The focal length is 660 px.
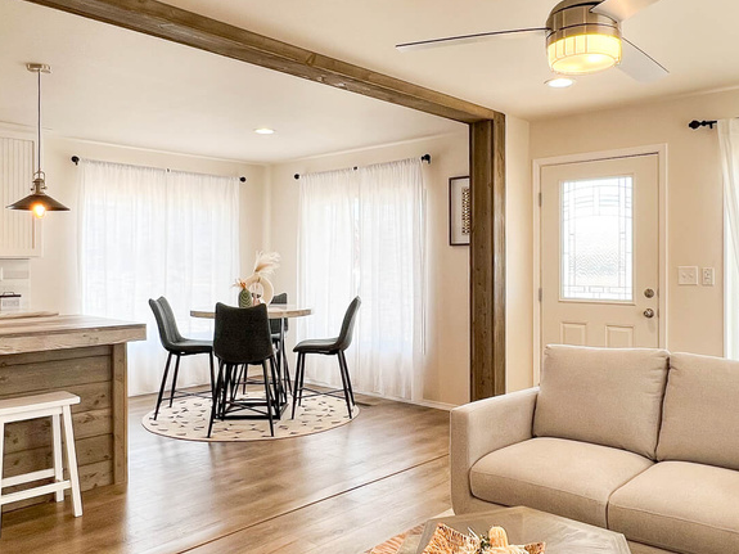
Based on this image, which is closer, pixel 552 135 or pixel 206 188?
pixel 552 135

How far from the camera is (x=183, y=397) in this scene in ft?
21.2

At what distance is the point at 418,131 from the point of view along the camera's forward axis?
19.5 feet

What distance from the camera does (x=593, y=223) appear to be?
491cm

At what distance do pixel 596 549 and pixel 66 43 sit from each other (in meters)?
3.54

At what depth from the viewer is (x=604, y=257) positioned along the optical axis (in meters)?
4.83

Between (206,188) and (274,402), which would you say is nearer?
(274,402)

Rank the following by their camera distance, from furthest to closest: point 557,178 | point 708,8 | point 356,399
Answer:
1. point 356,399
2. point 557,178
3. point 708,8

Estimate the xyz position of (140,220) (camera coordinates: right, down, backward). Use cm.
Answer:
(-224, -54, -661)

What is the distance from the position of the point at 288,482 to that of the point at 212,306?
367 centimetres

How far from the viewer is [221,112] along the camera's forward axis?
17.0 feet

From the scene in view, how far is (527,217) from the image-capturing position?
17.1ft

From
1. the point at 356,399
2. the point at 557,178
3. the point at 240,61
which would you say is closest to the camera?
the point at 240,61

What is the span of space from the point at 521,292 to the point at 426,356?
1.32m

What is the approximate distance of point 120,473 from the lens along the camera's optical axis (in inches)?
151

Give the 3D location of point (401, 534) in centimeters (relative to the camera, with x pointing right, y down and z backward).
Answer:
(15, 123, -304)

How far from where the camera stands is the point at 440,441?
4.77 m

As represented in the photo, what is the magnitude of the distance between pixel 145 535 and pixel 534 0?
303 centimetres

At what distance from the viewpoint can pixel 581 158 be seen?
16.3 feet

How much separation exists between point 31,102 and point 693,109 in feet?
15.2

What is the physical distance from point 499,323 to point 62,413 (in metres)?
2.93

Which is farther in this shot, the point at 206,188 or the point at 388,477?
the point at 206,188

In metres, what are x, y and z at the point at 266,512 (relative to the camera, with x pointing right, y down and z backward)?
(-0.54, 1.24, -3.37)
